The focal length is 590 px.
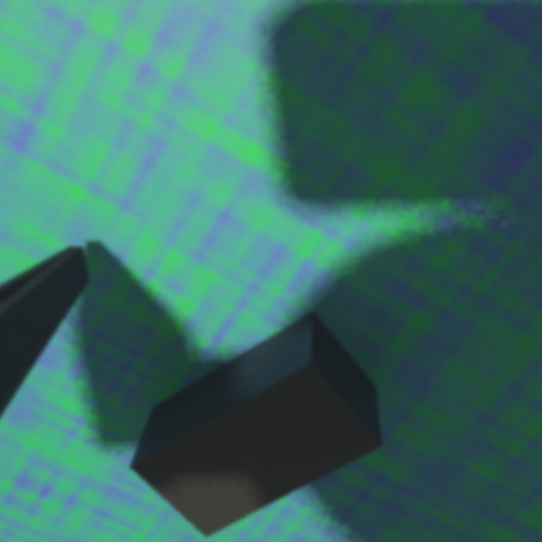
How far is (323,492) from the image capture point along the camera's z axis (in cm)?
15.9

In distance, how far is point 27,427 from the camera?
0.513ft

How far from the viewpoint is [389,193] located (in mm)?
117

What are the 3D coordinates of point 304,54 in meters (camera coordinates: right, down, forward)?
(0.006, -0.040, 0.106)

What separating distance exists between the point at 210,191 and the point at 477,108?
0.055 meters

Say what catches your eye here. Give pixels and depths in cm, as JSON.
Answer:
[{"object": "block", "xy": [260, 427], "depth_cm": 12.6}]

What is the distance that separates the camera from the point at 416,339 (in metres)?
0.134

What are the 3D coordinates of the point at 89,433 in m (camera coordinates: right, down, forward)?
(-0.043, 0.038, 0.156)

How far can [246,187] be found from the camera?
0.393 ft

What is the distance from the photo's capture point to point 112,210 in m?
0.125

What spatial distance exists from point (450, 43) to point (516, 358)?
0.073 m

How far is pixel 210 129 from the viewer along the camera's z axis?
115 mm

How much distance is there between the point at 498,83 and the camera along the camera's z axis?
10.4 cm
